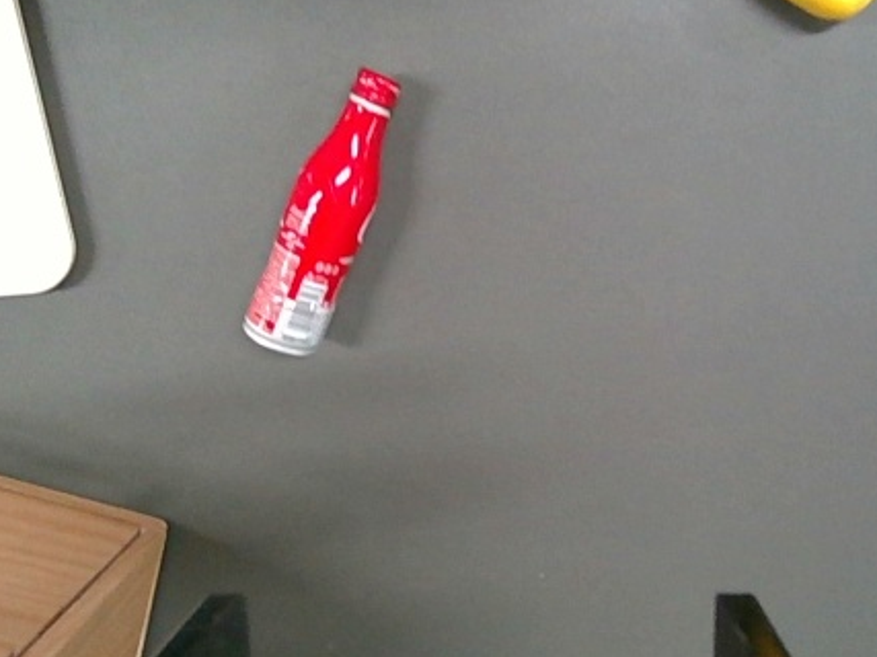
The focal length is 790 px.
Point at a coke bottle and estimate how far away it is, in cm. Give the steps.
Pixel: (319, 243)
Edge pixels: (276, 350), (381, 74)
Size in the image = sqrt((381 - 276)^2 + (350 - 74)^2) = 295 px
Actual size ≈ 18.8 cm
Depth = focal length * actual size / size in the image = 790 * 18.8 / 295 = 50.3 cm
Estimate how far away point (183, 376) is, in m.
0.563
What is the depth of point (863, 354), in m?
0.561
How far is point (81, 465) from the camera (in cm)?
57.8
